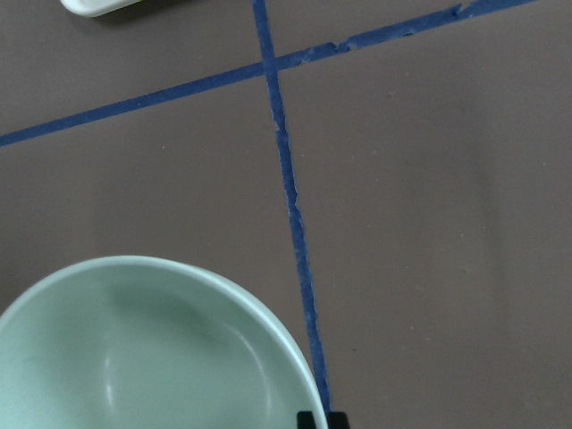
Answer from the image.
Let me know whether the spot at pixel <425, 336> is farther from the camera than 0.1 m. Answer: Yep
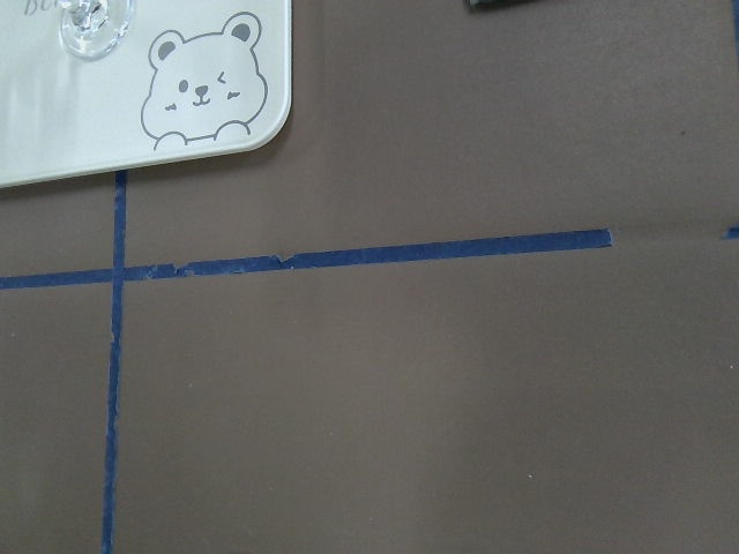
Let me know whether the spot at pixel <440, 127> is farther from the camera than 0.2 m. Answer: Yep
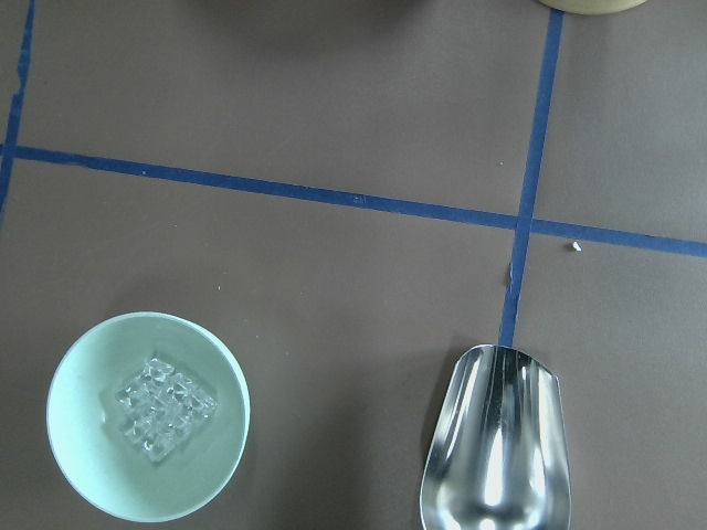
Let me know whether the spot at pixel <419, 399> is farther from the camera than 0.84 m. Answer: Nope
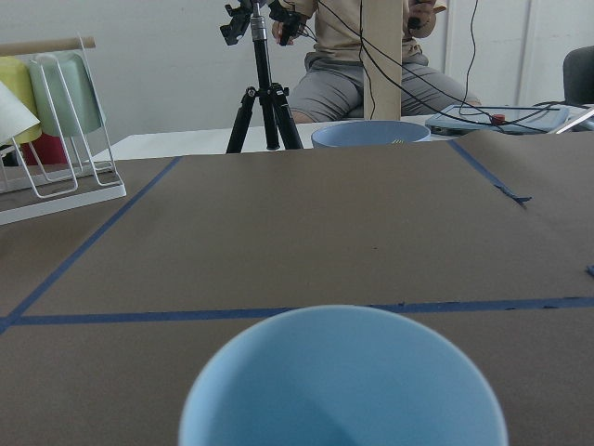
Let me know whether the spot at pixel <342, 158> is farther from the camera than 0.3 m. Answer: Yep
